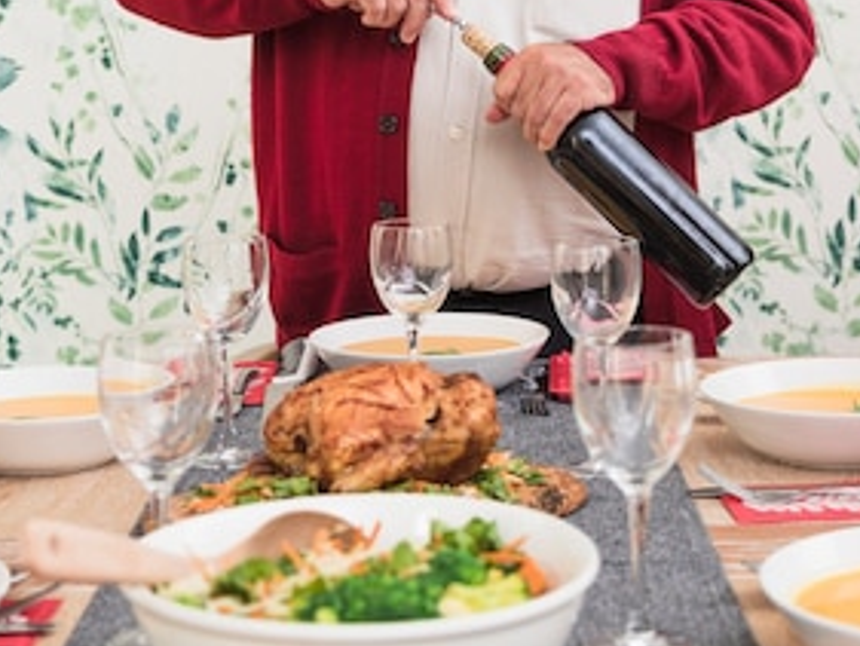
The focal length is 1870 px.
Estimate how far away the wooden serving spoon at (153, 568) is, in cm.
104.0
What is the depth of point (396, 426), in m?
1.443
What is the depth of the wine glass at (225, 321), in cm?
176.3
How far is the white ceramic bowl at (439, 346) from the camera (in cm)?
201.2
